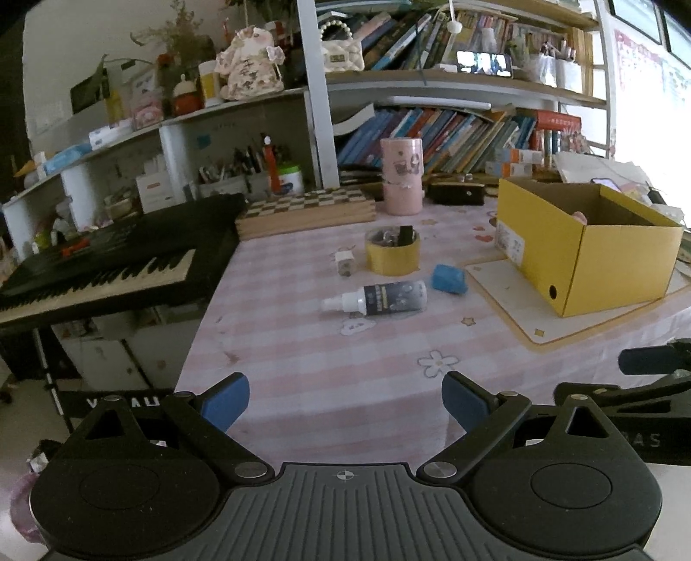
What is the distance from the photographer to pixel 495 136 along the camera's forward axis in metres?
0.794

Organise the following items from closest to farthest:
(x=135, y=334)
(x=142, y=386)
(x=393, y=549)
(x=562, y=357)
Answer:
(x=393, y=549) → (x=562, y=357) → (x=135, y=334) → (x=142, y=386)

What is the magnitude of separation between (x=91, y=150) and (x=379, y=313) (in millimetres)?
947

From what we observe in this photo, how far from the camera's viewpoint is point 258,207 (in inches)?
26.80

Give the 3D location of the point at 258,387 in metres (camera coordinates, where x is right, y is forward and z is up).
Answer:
(-0.087, 0.297, -0.088)

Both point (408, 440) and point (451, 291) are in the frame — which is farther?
point (451, 291)

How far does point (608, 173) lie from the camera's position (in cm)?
62.2

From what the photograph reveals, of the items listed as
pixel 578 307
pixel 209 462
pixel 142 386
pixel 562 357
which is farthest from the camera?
pixel 142 386

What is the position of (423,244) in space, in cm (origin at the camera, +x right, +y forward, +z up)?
(13.0, 53.6, 8.9)

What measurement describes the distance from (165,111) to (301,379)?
0.819 meters

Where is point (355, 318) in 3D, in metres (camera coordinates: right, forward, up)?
(0.009, 0.378, -0.025)

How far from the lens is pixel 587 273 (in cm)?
29.4

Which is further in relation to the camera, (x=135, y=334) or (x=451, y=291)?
(x=135, y=334)

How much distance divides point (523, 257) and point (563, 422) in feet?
1.330

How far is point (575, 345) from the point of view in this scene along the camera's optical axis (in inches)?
11.34

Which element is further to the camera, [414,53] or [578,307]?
[414,53]

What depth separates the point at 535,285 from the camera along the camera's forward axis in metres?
0.387

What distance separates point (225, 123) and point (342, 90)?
1.259ft

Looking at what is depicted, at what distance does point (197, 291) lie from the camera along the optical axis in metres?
0.507

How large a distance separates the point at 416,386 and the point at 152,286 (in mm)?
476

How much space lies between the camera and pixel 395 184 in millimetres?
640

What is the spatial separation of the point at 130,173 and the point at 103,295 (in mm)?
668

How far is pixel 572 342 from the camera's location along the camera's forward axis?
292mm
